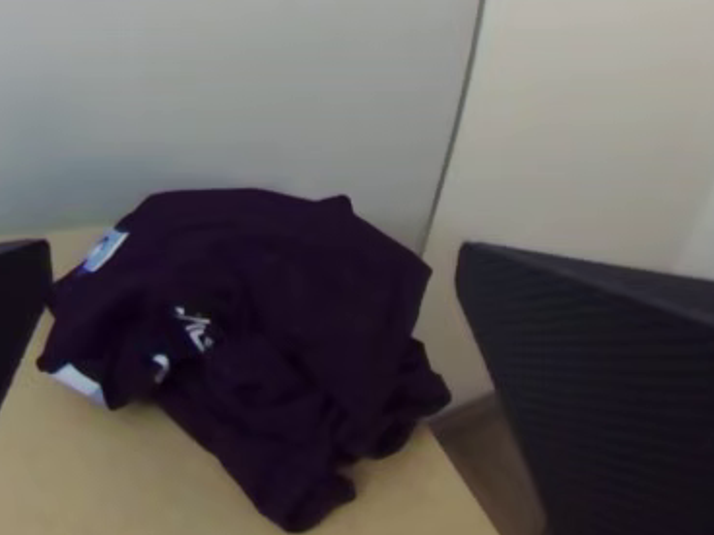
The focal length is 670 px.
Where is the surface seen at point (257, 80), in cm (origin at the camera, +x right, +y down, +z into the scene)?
(-10.3, -19.4, 66.8)

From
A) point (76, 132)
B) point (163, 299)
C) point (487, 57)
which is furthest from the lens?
point (487, 57)

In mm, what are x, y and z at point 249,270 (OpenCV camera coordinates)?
(-71, 3, 442)

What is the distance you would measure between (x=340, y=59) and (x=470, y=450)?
44.85 inches

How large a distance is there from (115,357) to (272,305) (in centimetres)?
11.2

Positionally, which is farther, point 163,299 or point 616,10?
point 616,10

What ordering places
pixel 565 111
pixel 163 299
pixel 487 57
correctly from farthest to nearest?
1. pixel 565 111
2. pixel 487 57
3. pixel 163 299

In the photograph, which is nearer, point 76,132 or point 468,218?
point 76,132

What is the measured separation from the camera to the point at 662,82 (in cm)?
105.9

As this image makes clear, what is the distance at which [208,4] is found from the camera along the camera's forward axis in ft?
1.913

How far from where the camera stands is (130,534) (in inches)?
15.62

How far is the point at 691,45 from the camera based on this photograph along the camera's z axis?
1044 millimetres

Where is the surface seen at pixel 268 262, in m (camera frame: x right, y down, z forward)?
(-0.059, -0.003, 0.449)

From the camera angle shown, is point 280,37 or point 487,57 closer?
point 280,37

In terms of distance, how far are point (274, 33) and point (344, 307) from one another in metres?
0.333

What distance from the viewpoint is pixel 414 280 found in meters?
0.516

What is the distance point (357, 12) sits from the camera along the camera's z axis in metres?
0.674

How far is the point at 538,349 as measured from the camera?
0.089m

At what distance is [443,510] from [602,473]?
0.409 metres

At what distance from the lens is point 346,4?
66.0 centimetres

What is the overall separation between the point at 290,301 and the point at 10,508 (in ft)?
0.777

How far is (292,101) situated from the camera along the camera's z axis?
0.709 m

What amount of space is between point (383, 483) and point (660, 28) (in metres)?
0.865
